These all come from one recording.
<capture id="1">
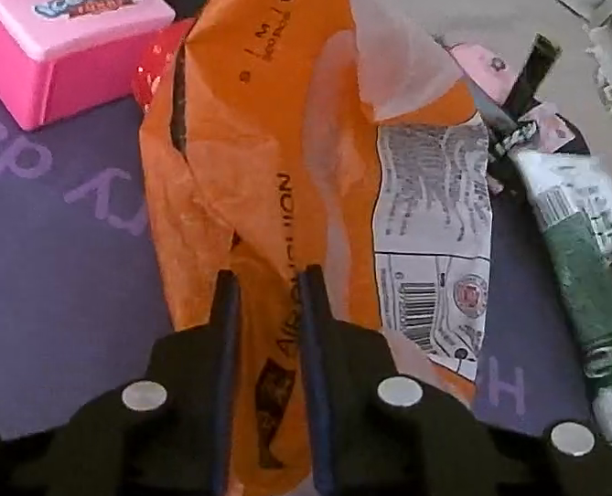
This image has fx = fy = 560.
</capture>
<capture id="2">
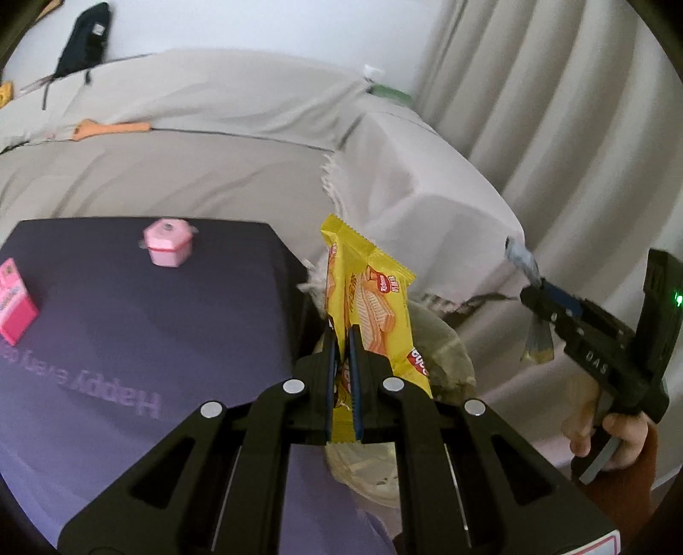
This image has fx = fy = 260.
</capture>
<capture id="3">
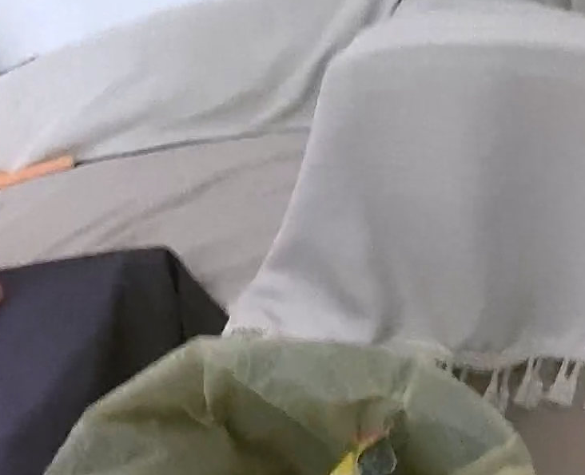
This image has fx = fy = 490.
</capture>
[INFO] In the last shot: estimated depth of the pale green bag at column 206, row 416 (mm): 237
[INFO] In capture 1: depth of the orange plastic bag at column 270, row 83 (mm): 123
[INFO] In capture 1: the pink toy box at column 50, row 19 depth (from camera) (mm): 182
